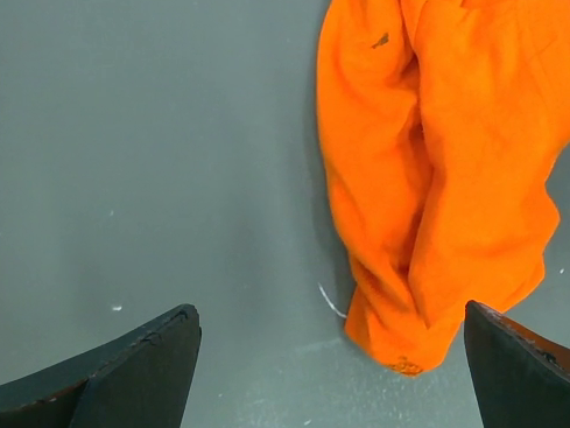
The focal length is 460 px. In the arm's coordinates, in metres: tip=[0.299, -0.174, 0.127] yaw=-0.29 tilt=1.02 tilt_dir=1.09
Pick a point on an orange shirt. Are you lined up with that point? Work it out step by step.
Orange shirt: pixel (454, 77)
Going straight down, the gripper lands at: (276, 313)
Offset right in the picture ~ 0.084 m
Offset up in the picture ~ 0.122 m
Picture right, in the arm's axes = (cos(yaw), sin(yaw)) = (cos(-0.29), sin(-0.29)) = (0.958, -0.286)
Picture up, in the arm's axes = (-sin(yaw), cos(yaw)) = (0.286, 0.958)
Move = offset right * picture right + offset up * picture up = 0.084 * (0.958, -0.286) + 0.122 * (0.286, 0.958) = (0.115, 0.093) m
Target = tip + move = (0.299, -0.174) + (0.115, 0.093) = (0.414, -0.081) m
Distance to move = sqrt(0.115**2 + 0.093**2) = 0.148 m
Lined up (within 0.02 m)? 0.148 >= 0.02, so no
